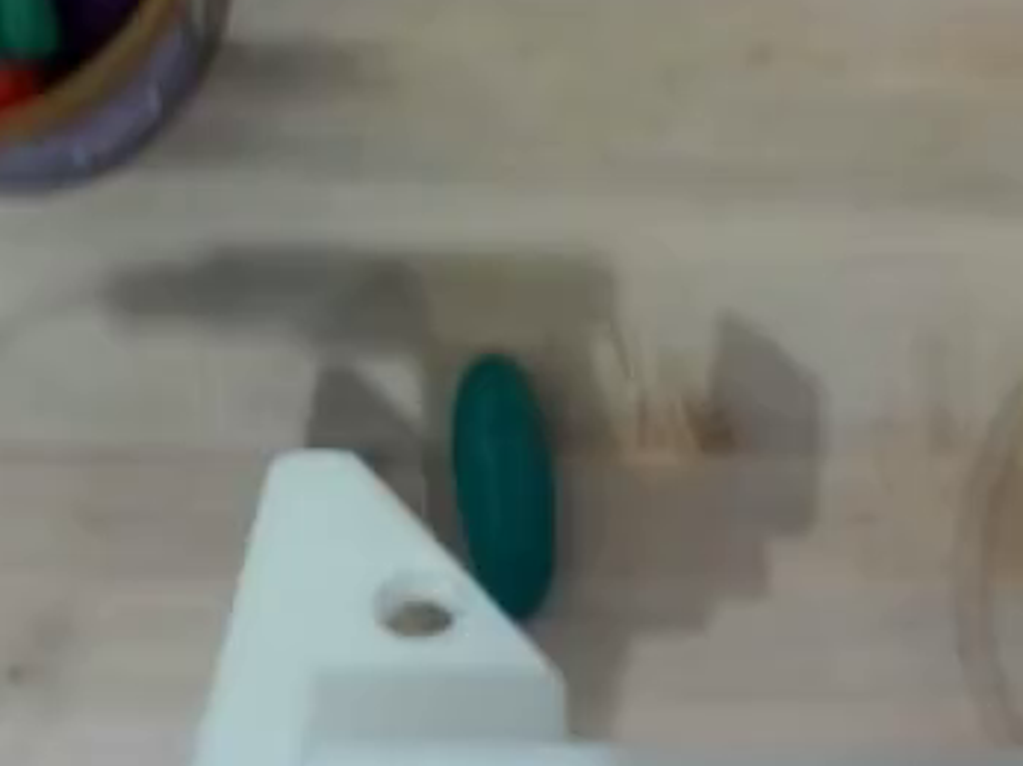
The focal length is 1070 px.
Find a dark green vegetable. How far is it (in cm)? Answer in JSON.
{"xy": [499, 443], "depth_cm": 36.4}
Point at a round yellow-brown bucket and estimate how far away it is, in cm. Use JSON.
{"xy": [75, 131], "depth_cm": 31.5}
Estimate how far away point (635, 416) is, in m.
0.402
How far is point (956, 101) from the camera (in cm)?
44.2
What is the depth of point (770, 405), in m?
0.412
